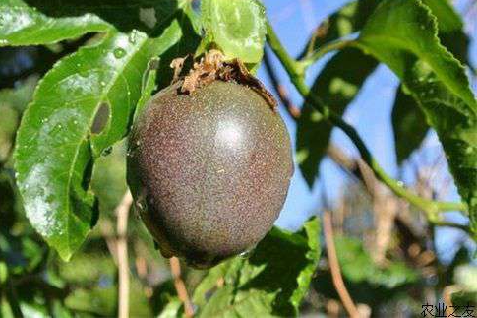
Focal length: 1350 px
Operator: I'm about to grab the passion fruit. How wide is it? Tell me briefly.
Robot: I'd put it at 5.5 centimetres.
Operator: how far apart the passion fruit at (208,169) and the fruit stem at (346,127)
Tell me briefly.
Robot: Roughly 11.9 centimetres in a straight line.
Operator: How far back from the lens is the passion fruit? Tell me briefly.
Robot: Depth: 39.1 centimetres.
